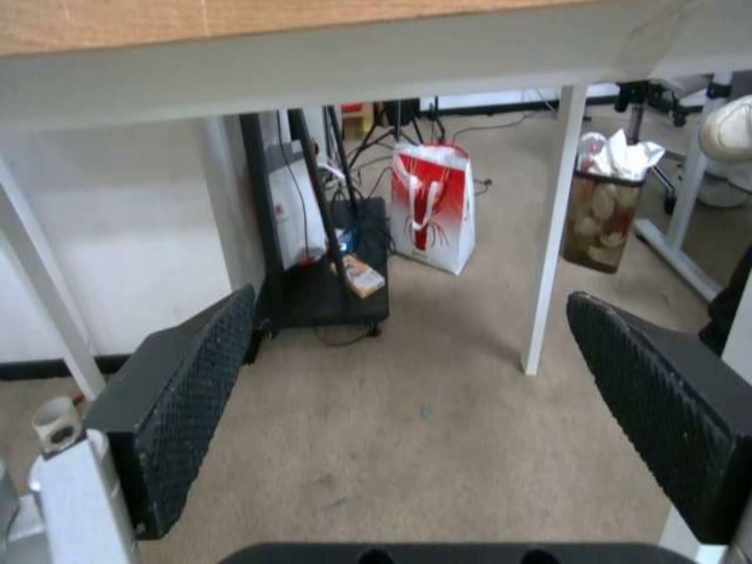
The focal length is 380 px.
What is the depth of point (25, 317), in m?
1.050
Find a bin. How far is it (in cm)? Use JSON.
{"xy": [601, 208], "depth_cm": 123.8}
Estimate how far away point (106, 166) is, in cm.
88.0
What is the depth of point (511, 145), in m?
2.019
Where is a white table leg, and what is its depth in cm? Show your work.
Location: (24, 233)
Opposite edges: (31, 286), (60, 271)
Size in the image = √((60 − 31)² + (286 − 271)²) = 33 px
Physical size ≈ 8.4 cm
Distance = focal length × physical size ÷ size in the image = 380 × 8.4 ÷ 33 = 96.7 cm
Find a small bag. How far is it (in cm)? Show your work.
Location: (432, 175)
Opposite edges: (392, 207), (474, 210)
Size in the image = √((474 − 392)² + (210 − 207)²) = 82 px
Physical size ≈ 29.8 cm
Distance = focal length × physical size ÷ size in the image = 380 × 29.8 ÷ 82 = 138.1 cm
